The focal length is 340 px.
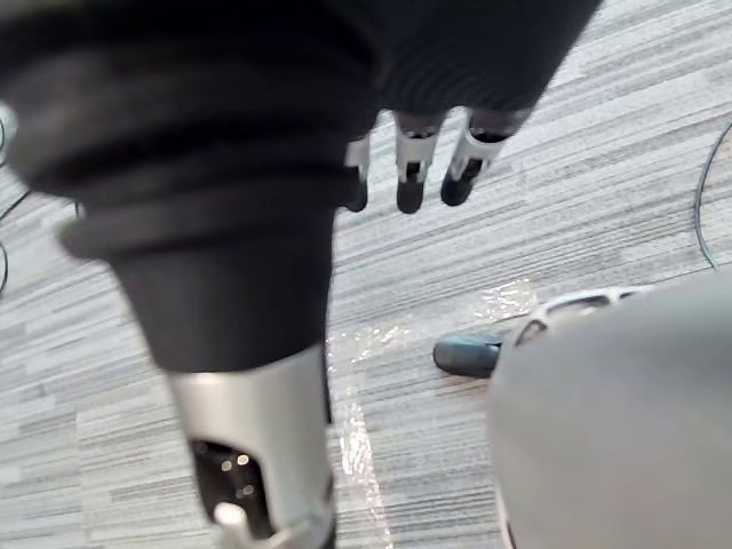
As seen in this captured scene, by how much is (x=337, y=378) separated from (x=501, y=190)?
0.424 meters

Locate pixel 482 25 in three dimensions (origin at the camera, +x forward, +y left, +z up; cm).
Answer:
(9.0, -3.3, 6.9)

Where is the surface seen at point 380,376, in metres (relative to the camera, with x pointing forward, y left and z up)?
(0.584, -0.040, -0.151)

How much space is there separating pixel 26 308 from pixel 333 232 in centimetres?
108.1

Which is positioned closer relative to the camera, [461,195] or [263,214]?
[263,214]

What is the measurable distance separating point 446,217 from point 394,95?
21.26 inches

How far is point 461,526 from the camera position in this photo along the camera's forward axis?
0.504 m

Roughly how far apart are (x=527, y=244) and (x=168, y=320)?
0.579 m

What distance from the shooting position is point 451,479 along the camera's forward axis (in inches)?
20.60

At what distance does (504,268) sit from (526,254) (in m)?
0.039

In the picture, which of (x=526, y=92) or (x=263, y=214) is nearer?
(x=263, y=214)

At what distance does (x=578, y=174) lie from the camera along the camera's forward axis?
546 millimetres

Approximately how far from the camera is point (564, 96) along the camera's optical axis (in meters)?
0.578

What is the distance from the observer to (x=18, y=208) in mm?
890

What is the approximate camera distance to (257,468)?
6.0cm

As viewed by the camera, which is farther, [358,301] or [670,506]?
[358,301]

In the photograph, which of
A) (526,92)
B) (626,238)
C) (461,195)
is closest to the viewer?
(526,92)

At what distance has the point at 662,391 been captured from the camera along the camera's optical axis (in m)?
0.124

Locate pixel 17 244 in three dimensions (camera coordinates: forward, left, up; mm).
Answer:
(865, 860, 111)

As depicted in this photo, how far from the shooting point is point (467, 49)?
0.096 metres

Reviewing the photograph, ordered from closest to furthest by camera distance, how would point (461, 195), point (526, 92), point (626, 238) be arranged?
point (526, 92)
point (461, 195)
point (626, 238)

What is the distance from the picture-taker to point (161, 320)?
5.6 cm

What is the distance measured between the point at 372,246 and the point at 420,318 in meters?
0.156
